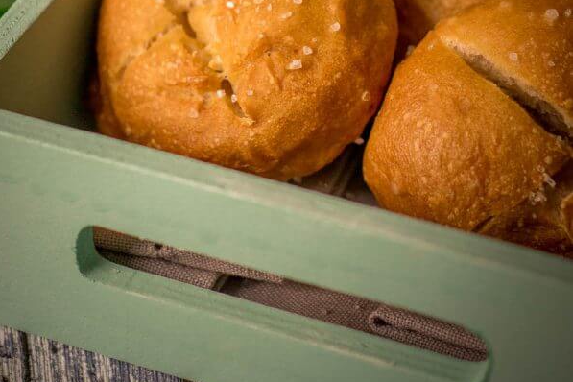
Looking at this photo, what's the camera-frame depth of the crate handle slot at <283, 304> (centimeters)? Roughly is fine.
The crate handle slot at <283, 304> sits about 40 centimeters away.
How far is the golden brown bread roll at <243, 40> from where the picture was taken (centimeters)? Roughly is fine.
I'd estimate 39 centimeters.
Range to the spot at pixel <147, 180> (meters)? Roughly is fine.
It's about 0.37 meters away.
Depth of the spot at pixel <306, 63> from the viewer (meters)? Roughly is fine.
Roughly 0.39 meters.
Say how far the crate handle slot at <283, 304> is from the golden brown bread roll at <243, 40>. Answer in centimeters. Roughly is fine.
I get 7 centimeters.
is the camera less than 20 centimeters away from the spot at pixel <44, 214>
No.
